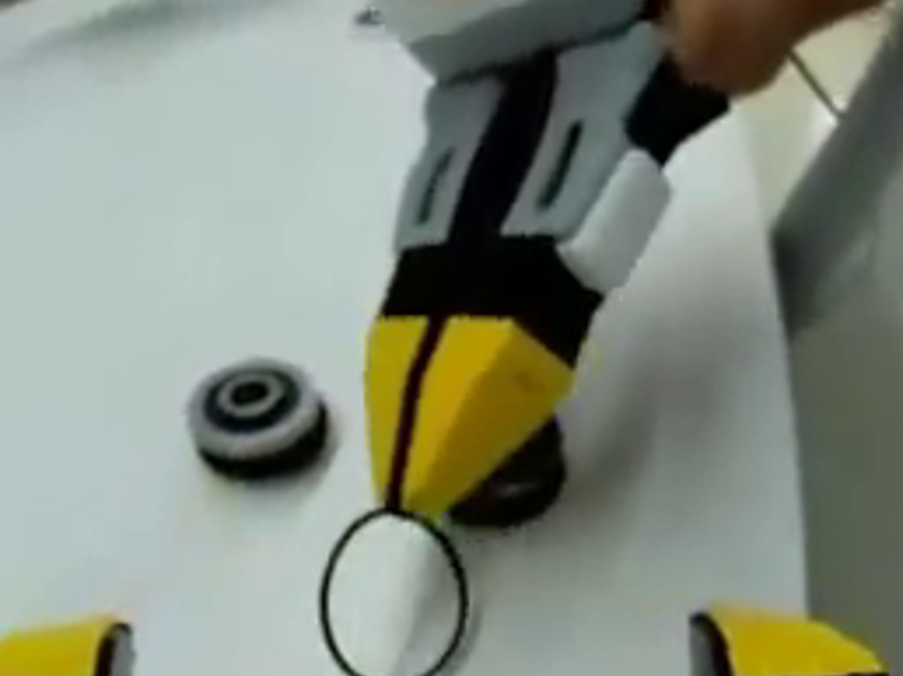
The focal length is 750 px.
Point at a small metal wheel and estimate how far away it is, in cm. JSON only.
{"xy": [257, 415], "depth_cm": 22.1}
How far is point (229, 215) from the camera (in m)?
0.378
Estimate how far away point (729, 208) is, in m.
0.352
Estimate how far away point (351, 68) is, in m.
0.583
